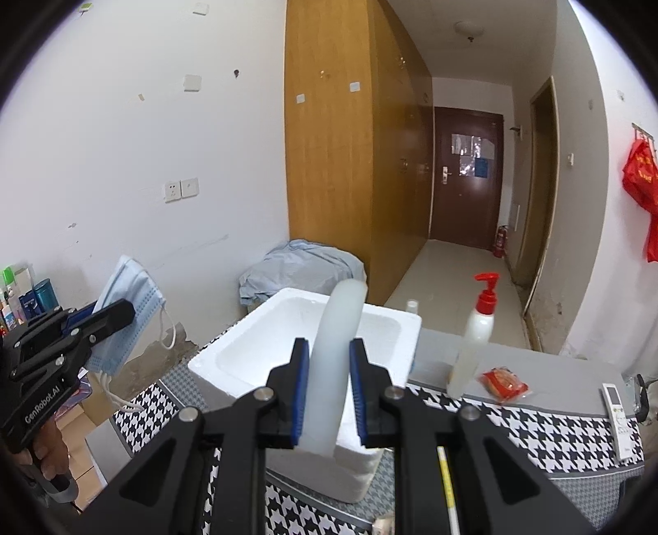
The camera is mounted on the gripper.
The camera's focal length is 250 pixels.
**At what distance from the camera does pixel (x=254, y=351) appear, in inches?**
10.3 inches.

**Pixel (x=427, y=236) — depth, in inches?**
140.2 inches.

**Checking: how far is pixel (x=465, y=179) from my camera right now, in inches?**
119.7 inches.

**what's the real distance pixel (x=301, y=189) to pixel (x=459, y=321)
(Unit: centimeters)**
151.0 centimeters.

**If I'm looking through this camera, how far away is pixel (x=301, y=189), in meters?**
1.527 meters.

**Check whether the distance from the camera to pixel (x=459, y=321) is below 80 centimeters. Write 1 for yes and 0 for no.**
0

